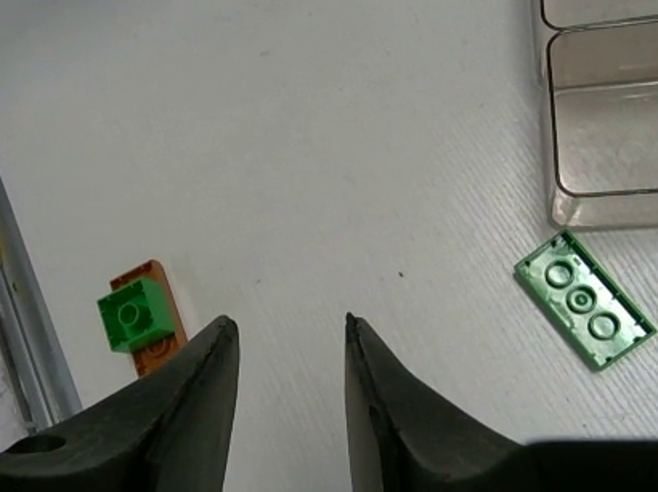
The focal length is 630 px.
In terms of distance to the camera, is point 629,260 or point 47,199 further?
point 47,199

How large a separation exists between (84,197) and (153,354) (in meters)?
0.12

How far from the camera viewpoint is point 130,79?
423 millimetres

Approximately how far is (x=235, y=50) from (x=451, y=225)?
182 mm

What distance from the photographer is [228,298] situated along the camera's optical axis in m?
0.37

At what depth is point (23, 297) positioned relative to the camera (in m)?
0.41

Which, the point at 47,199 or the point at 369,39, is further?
the point at 47,199

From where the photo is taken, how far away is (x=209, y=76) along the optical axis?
1.331ft

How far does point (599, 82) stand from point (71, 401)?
0.35 metres

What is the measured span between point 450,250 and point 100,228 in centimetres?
22.2

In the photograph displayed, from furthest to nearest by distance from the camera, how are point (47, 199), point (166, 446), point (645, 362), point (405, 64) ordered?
point (47, 199) > point (405, 64) > point (645, 362) > point (166, 446)

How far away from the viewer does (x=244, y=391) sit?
0.35 metres

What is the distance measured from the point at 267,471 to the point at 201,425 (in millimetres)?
253

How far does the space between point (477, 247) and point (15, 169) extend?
31.9 centimetres

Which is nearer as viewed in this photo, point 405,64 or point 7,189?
point 405,64

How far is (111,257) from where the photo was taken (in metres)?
0.40

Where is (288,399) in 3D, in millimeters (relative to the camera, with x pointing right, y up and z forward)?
(-23, -85, 343)

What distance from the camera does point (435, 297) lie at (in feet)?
1.10

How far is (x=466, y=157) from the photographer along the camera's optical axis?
347 millimetres

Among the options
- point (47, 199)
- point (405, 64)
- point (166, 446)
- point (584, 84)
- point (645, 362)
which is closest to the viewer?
point (166, 446)

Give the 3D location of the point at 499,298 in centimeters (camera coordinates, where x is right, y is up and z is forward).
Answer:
(8.8, -2.7, 32.5)

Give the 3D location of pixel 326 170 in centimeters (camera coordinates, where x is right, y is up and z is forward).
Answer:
(-0.2, 4.4, 36.8)

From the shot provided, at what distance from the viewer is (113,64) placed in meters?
0.43
